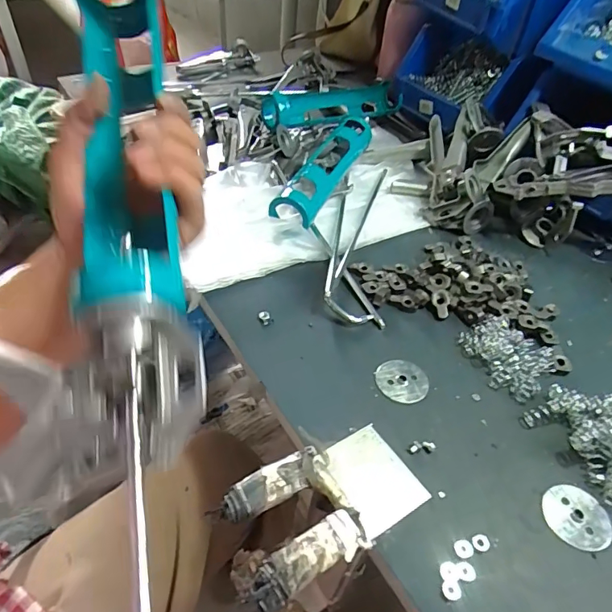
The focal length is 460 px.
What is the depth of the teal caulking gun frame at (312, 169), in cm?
61.9
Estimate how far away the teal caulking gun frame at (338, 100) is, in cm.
72.5
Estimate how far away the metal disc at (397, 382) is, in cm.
41.7
